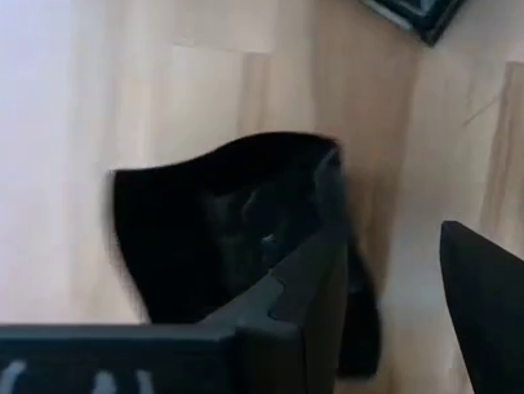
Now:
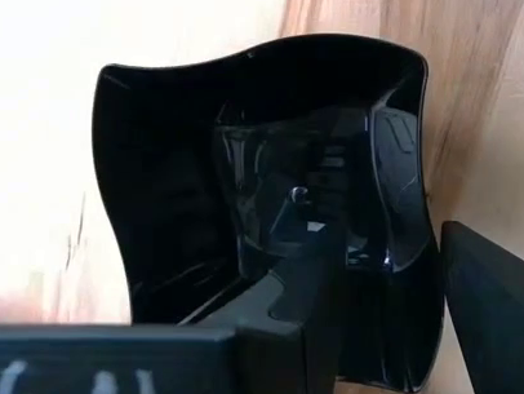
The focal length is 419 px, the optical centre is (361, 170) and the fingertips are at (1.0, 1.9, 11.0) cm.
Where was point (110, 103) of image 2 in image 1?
[120, 197]
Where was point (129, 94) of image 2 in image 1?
[133, 188]
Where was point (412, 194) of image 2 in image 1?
[347, 233]
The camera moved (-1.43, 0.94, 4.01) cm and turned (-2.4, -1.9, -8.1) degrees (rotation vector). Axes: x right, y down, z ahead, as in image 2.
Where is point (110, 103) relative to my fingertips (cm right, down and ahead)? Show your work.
In image 1: (120, 197)
Lens distortion: small
Without the rotation = (120, 197) rotated by (2.4, 1.9, 8.1) degrees = (138, 147)
Disparity in y = 147 - 103 = 44 px
Pixels from centre = 147 - 170 = -23 px
Depth = (focal length * move down - pixels from centre * move ahead) / disparity = (419 * 0.94 - (-23) * 4.01) / 44 = (393.86 - (-92.23)) / 44 = 486.09 / 44 = 11.0 cm
Right of the camera = (x - centre x) * depth / focal length = (110 - 361) * 11.0 / 419 = -6.6 cm
Down from the camera = (y - centre y) * depth / focal length = (103 - 170) * 11.0 / 419 = -1.8 cm
Offset = (right, down, depth) - fingertips = (-6.6, -1.8, 11.0) - (1.0, 1.9, 11.0) = (-7.6, -3.7, 0.0) cm
Between the fingers? no
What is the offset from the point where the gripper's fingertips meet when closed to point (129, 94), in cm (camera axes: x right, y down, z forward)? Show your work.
In image 1: (133, 188)
Lens distortion: small
Without the rotation = (133, 188) rotated by (2.4, 1.9, 8.1) degrees = (151, 140)
Disparity in y = 140 - 94 = 46 px
Pixels from centre = 140 - 170 = -30 px
Depth = (focal length * move down - pixels from centre * move ahead) / disparity = (419 * 0.94 - (-30) * 4.01) / 46 = (393.86 - (-120.3)) / 46 = 514.16 / 46 = 11.2 cm
Right of the camera = (x - centre x) * depth / focal length = (129 - 361) * 11.2 / 419 = -6.2 cm
Down from the camera = (y - centre y) * depth / focal length = (94 - 170) * 11.2 / 419 = -2.0 cm
Offset = (right, down, depth) - fingertips = (-6.2, -2.0, 11.2) - (1.0, 1.9, 11.0) = (-7.2, -3.9, 0.2) cm
Between the fingers? no
